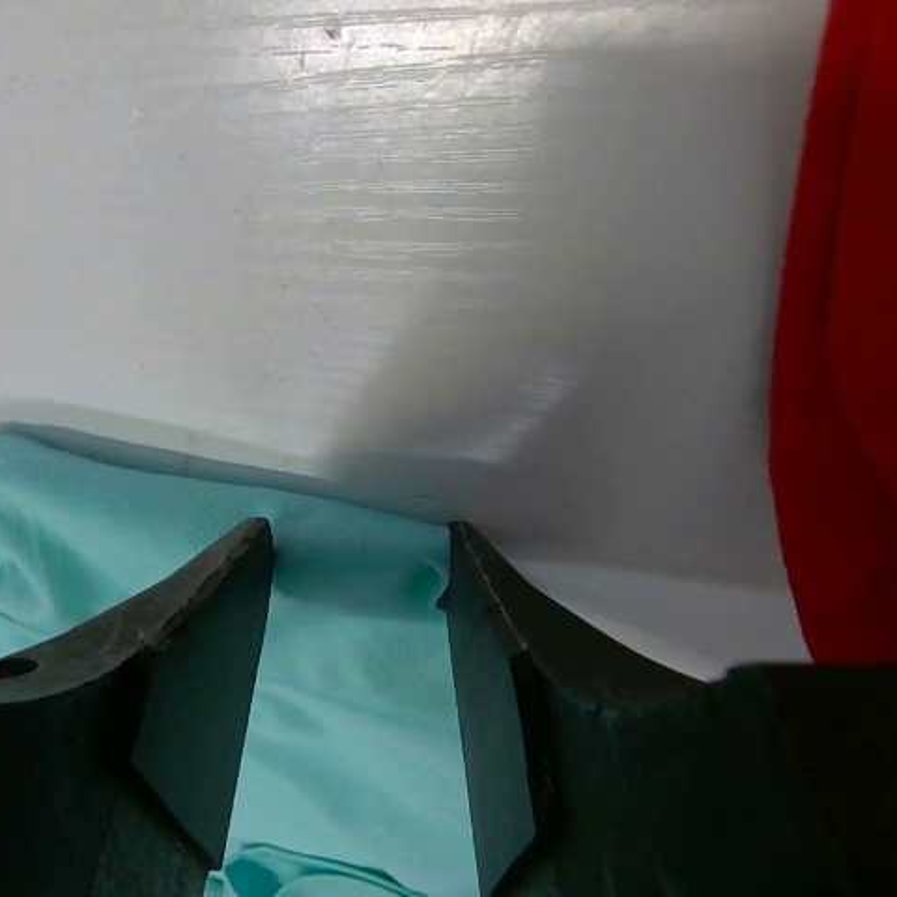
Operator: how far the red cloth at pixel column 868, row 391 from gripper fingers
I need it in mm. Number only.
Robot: 92
